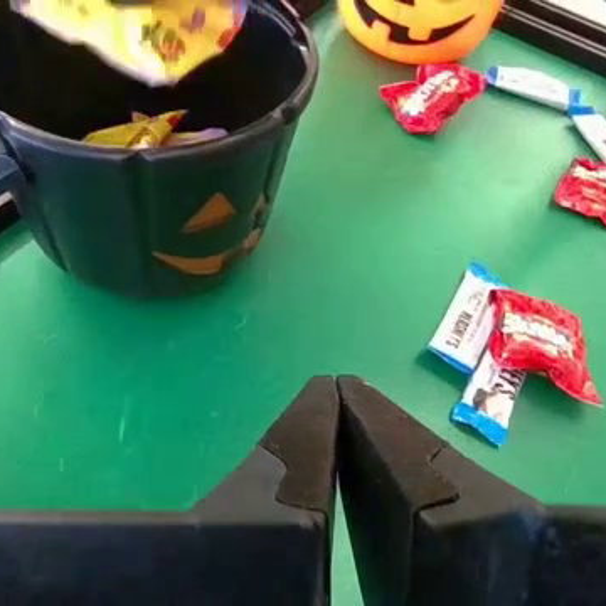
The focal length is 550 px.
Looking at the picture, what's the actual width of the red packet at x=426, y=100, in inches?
3 inches

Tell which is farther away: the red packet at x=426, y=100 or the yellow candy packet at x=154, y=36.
the red packet

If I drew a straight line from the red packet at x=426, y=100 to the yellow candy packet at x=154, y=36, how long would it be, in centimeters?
30 centimeters

